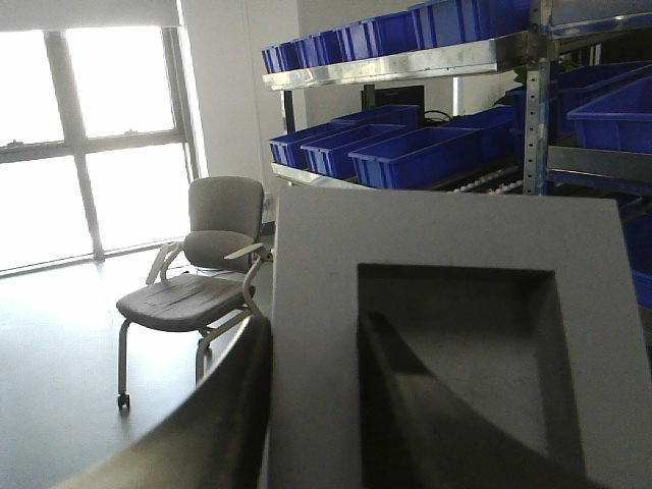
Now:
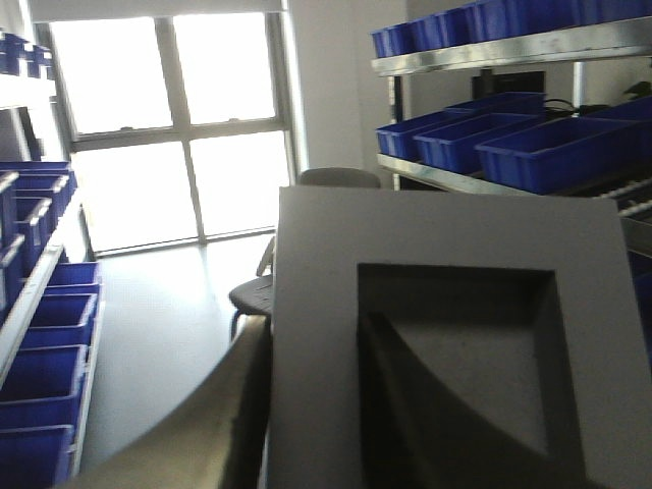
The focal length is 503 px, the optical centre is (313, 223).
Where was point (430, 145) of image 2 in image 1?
[313, 153]
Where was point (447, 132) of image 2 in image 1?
[329, 142]
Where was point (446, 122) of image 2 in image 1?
[331, 133]
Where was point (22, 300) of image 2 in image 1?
out of view
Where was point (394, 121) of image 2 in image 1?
[286, 132]
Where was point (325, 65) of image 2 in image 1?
[220, 79]
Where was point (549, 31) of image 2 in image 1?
[397, 53]
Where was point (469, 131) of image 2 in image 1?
[349, 141]
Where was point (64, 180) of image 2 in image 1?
out of view
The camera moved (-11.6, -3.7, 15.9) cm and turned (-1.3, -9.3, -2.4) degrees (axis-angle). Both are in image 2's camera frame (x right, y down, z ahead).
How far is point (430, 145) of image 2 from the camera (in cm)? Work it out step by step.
Match in image 1: (313, 153)
Lens distortion: small
With the camera's turn undone = (313, 153) rotated by (1.3, 9.3, 2.4) degrees = (399, 142)
Disparity in x = 399 - 430 = -31 px
Pixels from centre = 399 - 313 = 86 px
Depth = (focal length * move right - pixels from centre * move ahead) / disparity = (503 * (-11.6) - 86 * 15.9) / (-31) = (-5834.8 - 1367.4) / (-31) = -7202.2 / (-31) = 232.3 cm
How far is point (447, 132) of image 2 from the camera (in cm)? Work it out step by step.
Match in image 1: (329, 142)
Lens distortion: small
With the camera's turn undone = (329, 142) rotated by (1.3, 9.3, 2.4) degrees = (416, 131)
Disparity in x = 416 - 447 = -31 px
Pixels from centre = 416 - 313 = 103 px
Depth = (focal length * move right - pixels from centre * move ahead) / disparity = (503 * (-11.6) - 103 * 15.9) / (-31) = (-5834.8 - 1637.7) / (-31) = -7472.5 / (-31) = 241.0 cm
